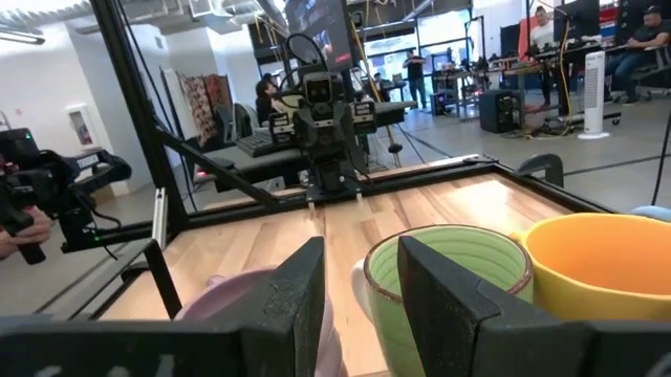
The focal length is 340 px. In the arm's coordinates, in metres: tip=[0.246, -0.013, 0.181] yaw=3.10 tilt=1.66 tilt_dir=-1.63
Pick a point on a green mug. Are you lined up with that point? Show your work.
Green mug: at (478, 256)
Spot straight below the gripper: below the image
Offset right in the image: about 0.067 m
Offset up in the image: about 0.082 m
Image right, in the arm's axes = (cos(yaw), sin(yaw)) = (cos(3.10), sin(3.10)) = (-0.999, 0.042)
Image up, in the arm's axes = (-sin(yaw), cos(yaw)) = (-0.042, -0.999)
Move = offset right * image right + offset up * image up = 0.067 * (-0.999, 0.042) + 0.082 * (-0.042, -0.999) = (-0.070, -0.079) m
Goal = tip + move = (0.246, -0.013) + (-0.070, -0.079) = (0.176, -0.092) m
Length of the move = sqrt((-0.070)^2 + (-0.079)^2) = 0.106 m
Lined up (within 0.02 m)? 0.106 >= 0.02, so no
